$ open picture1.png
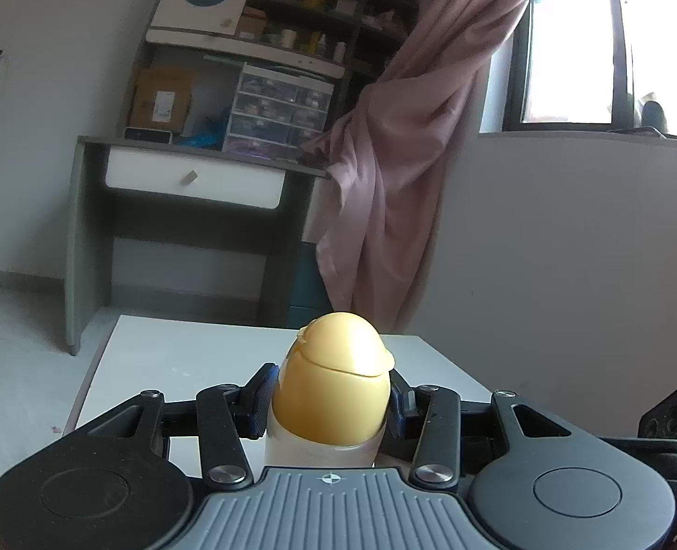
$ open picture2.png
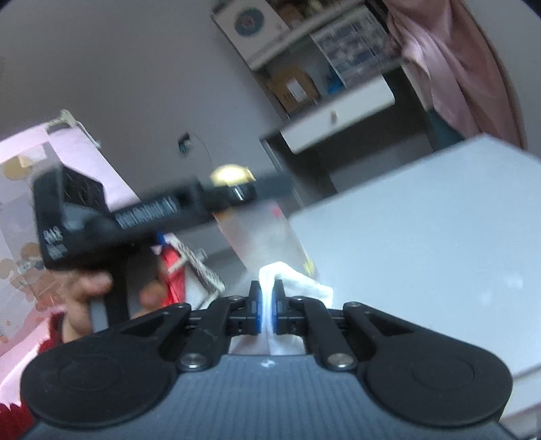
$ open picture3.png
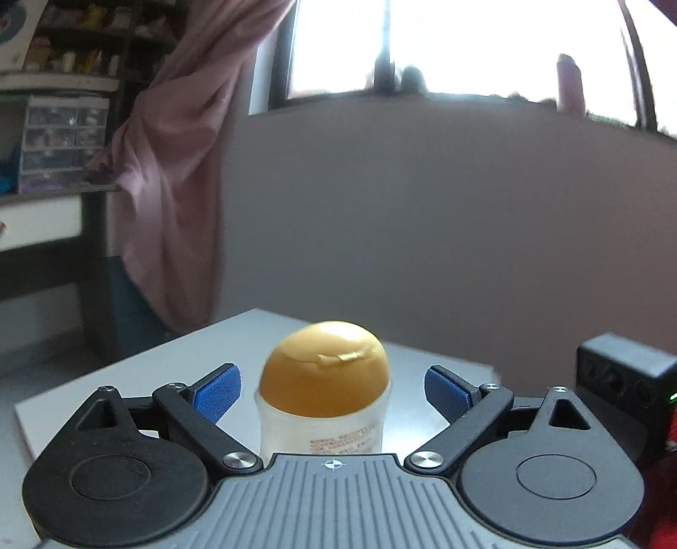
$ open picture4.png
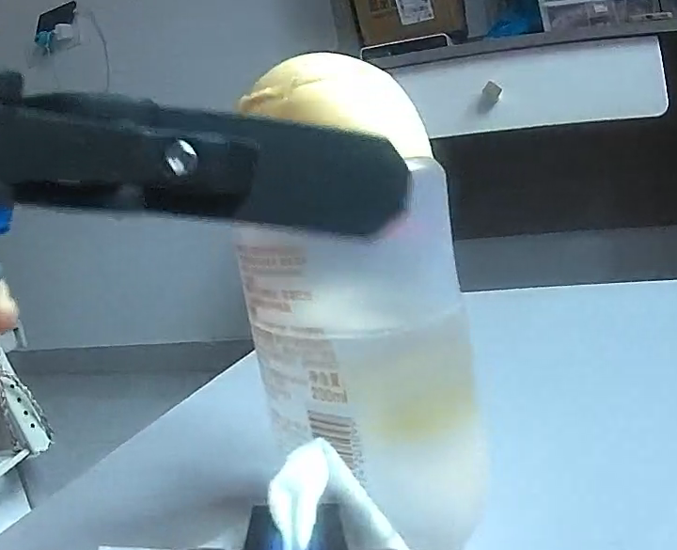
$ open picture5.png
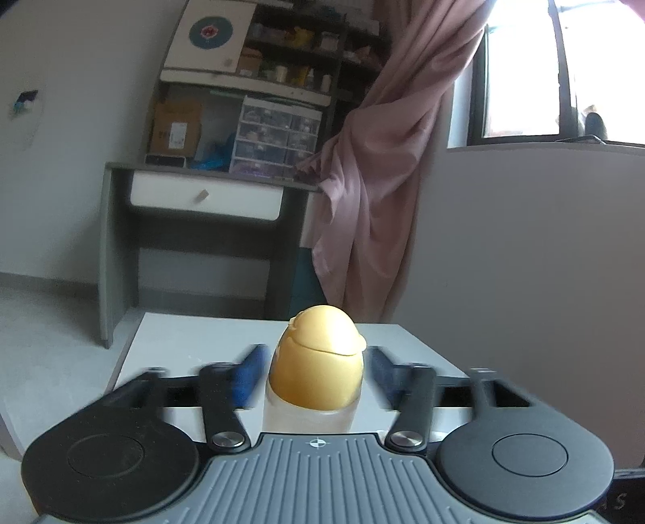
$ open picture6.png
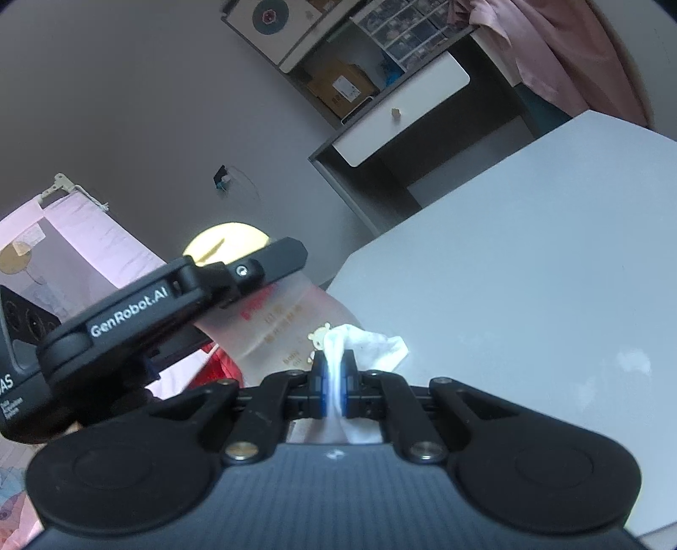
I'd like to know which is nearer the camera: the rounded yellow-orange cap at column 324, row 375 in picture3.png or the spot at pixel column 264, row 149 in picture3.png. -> rounded yellow-orange cap at column 324, row 375 in picture3.png
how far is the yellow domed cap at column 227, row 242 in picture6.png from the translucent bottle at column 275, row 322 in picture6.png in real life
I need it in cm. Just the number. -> 5.0
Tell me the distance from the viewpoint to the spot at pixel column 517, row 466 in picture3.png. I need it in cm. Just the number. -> 5.3
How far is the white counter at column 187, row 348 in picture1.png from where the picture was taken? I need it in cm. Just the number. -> 32.1
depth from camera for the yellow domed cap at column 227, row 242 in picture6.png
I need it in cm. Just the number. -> 16.0
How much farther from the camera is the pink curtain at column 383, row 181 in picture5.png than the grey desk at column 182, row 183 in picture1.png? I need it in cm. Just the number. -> 16.4
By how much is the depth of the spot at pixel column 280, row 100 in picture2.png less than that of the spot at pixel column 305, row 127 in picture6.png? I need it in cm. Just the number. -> 23.1
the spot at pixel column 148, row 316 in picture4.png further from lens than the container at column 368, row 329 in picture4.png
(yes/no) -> Yes.
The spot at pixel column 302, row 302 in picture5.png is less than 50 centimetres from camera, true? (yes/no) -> No.
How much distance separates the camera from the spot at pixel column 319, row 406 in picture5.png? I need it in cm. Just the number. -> 9.8
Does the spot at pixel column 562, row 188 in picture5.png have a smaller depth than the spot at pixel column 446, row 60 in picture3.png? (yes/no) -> Yes.
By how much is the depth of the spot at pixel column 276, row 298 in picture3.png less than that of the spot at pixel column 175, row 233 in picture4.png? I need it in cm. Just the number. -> 107.9
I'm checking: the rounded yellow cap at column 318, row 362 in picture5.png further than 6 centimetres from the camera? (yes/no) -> Yes.
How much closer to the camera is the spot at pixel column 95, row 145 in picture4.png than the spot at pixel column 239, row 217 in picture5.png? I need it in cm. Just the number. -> 96.1
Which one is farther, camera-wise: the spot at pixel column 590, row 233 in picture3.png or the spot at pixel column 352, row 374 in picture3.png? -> spot at pixel column 590, row 233 in picture3.png
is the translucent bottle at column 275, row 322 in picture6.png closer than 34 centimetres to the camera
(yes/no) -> Yes.
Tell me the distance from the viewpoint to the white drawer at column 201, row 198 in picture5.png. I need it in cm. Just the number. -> 97.7
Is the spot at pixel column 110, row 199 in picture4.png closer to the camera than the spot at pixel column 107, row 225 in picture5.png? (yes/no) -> Yes.
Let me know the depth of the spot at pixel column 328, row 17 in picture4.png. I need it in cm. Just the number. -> 180.4
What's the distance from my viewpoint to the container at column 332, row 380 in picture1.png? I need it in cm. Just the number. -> 9.7
